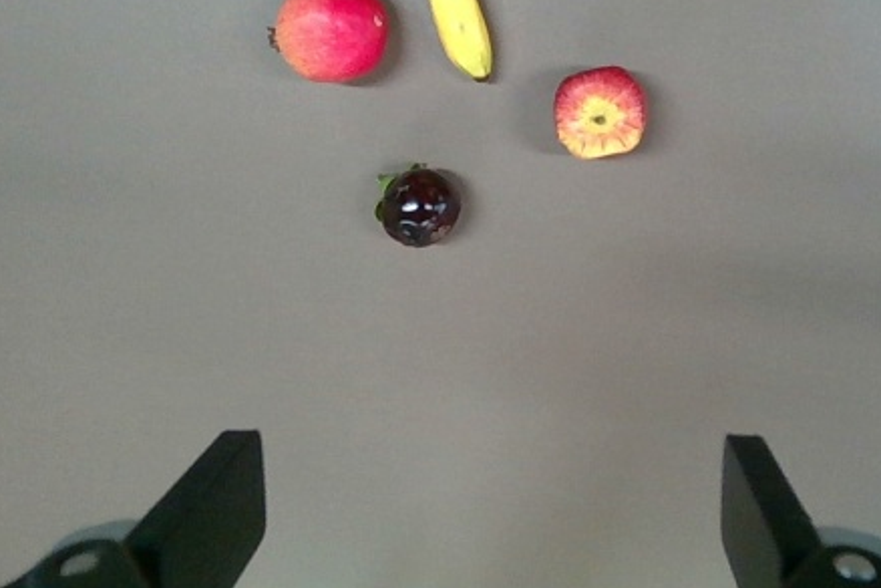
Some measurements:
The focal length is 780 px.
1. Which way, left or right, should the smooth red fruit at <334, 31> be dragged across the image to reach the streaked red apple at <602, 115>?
Right
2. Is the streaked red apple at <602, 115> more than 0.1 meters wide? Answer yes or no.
No
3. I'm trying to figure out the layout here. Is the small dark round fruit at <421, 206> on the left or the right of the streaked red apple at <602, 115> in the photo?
Left
